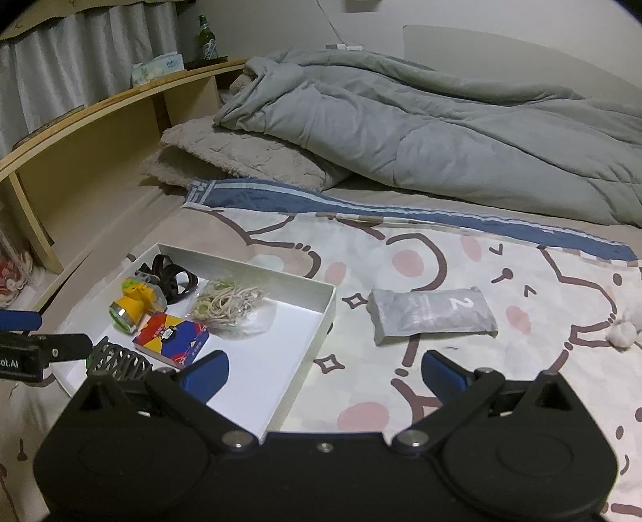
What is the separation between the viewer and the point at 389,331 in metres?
0.323

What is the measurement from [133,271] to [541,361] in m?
0.578

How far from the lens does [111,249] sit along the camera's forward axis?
52.5 cm

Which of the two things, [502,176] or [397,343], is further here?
[502,176]

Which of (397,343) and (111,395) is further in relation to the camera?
(397,343)

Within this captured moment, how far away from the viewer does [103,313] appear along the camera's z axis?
35.2 centimetres

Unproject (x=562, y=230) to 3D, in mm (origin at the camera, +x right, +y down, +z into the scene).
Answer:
(454, -95, 443)

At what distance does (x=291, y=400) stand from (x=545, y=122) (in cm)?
80.9

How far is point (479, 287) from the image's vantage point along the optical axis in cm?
36.8

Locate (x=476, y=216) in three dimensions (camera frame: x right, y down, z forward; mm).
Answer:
(278, -119, 506)

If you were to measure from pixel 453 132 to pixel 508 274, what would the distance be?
37.4cm

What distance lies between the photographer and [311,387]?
0.300 meters

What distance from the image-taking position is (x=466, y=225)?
0.467m

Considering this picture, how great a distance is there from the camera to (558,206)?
484 mm

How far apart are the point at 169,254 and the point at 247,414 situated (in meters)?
0.297

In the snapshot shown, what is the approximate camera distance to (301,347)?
34.1 cm

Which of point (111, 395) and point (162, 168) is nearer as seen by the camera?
point (111, 395)

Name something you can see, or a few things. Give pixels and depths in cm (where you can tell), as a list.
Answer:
- yellow headlamp (134, 304): 34.5 cm
- white shallow box (321, 321)
- dark coiled clip (120, 361): 27.7 cm
- small white ball (621, 333)
- grey duvet (441, 133): 56.9 cm
- beige pillow (240, 157): 56.8 cm
